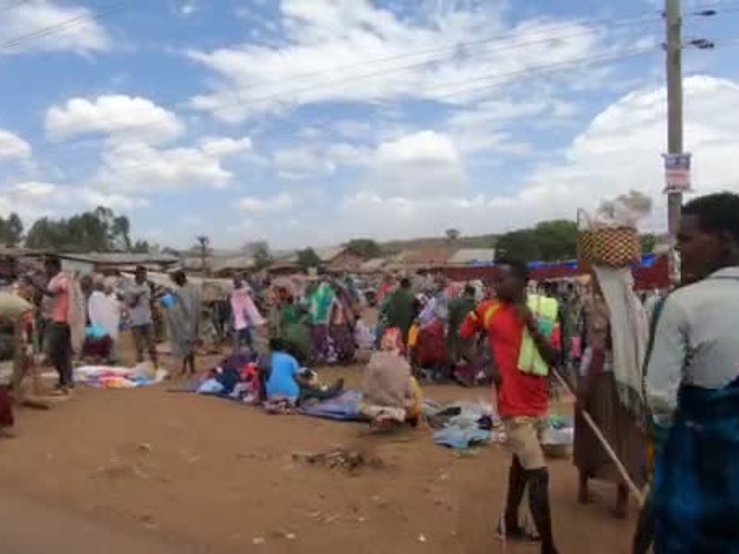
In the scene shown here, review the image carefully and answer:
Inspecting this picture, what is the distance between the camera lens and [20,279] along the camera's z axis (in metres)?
16.6

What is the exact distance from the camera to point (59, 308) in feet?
31.1

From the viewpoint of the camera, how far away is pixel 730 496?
8.29 ft

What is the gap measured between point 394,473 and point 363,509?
101 centimetres

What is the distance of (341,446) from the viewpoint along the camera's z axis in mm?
7683

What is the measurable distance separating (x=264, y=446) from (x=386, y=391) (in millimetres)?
1436

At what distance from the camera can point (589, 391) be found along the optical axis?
5326 millimetres

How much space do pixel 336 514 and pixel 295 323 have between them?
8.93 meters

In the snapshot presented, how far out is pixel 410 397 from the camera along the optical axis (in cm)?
834

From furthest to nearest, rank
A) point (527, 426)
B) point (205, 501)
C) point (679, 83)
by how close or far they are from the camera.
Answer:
point (679, 83)
point (205, 501)
point (527, 426)

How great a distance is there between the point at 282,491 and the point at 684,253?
3965 mm

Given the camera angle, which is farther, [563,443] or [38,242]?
[38,242]

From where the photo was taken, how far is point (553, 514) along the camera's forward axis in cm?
556

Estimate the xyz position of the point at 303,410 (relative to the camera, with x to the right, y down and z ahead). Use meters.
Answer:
(-0.76, 1.55, 9.32)

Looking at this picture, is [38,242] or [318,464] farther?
[38,242]

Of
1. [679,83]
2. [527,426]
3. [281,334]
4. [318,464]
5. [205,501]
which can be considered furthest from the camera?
[281,334]

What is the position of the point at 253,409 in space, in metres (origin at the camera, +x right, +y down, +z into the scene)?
(-1.37, 1.56, 9.50)

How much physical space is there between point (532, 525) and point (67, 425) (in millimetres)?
4888

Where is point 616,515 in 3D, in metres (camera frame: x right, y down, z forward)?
(1.66, 1.61, 5.49)

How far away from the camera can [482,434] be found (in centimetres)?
780

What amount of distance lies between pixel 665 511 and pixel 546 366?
6.73ft

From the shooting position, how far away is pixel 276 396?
934 centimetres

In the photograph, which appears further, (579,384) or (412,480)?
(412,480)
